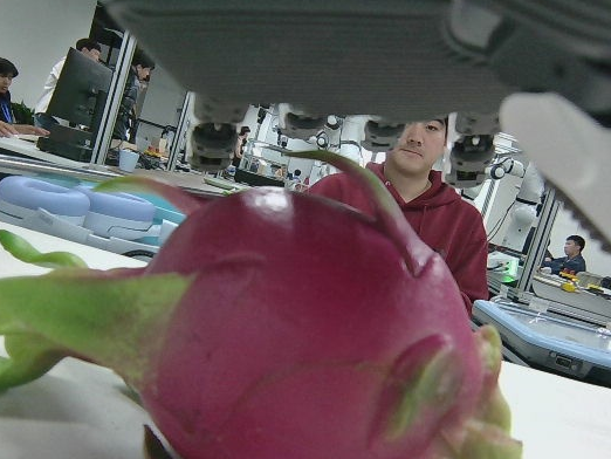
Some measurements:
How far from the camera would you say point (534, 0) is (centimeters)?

About 6.9cm.

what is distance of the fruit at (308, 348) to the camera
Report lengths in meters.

I'd estimate 0.137m.

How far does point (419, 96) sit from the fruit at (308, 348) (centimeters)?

Close to 6.9cm.

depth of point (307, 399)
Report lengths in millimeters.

Depth: 136mm.

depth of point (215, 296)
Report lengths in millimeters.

Looks like 144mm.

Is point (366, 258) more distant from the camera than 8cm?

yes

